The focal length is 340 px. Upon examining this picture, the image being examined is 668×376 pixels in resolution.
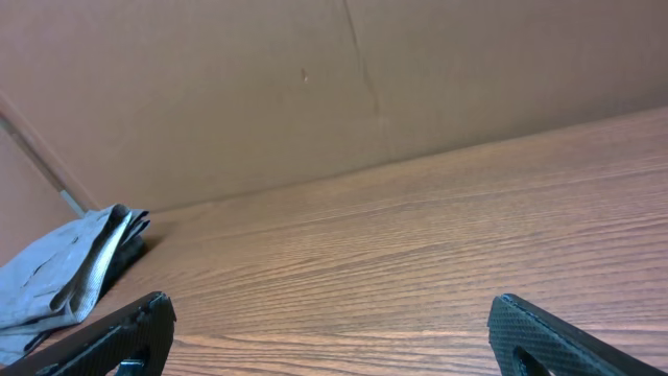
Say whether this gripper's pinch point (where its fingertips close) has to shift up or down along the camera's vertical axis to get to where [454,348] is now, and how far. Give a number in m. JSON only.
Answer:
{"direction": "down", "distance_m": 0.097}

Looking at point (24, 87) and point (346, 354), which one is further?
point (24, 87)

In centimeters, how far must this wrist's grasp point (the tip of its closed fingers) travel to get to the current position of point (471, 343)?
23.0

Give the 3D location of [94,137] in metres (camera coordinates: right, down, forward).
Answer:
(-0.542, -0.113, 0.769)

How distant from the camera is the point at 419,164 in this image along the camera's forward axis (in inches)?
23.50

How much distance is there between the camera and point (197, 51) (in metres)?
0.59

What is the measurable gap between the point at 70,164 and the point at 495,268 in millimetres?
971

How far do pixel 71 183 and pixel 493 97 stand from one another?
1014 millimetres

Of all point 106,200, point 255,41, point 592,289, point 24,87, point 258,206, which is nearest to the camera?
point 592,289

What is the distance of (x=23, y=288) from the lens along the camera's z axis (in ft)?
1.73

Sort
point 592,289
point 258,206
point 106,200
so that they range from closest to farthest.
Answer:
point 592,289 < point 258,206 < point 106,200

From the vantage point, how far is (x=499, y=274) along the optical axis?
1.064 feet

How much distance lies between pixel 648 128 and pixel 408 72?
33.2 cm

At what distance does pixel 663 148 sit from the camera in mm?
404

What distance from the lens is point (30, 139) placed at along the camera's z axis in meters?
0.82

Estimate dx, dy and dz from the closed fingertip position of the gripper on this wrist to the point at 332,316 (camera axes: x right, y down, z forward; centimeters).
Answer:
(0.2, 10.0, 25.5)

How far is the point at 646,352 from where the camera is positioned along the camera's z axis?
0.23 metres

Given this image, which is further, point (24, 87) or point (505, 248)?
point (24, 87)

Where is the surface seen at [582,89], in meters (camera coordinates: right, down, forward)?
(0.380, -0.147, 0.505)

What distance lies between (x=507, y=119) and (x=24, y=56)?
0.94m

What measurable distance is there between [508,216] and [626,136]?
0.23m

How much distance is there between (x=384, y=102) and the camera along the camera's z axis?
578 mm

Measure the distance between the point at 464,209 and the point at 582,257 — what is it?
0.477 feet

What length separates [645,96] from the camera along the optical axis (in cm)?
49.4

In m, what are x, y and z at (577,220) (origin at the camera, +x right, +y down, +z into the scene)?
(0.257, 0.036, 0.349)

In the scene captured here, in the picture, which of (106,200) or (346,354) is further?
(106,200)

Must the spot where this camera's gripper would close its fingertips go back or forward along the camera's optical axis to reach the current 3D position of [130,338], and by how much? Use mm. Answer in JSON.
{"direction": "back", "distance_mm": 19}
